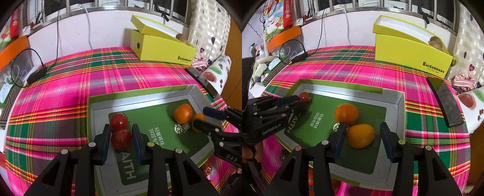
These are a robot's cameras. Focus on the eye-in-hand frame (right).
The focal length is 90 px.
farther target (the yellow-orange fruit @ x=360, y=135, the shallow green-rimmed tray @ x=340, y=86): shallow green-rimmed tray
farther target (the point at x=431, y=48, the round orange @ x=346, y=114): point at x=431, y=48
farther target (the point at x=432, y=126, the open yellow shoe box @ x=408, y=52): open yellow shoe box @ x=408, y=52
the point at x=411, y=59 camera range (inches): 9.7
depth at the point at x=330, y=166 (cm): 10.8
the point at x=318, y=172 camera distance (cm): 4.2
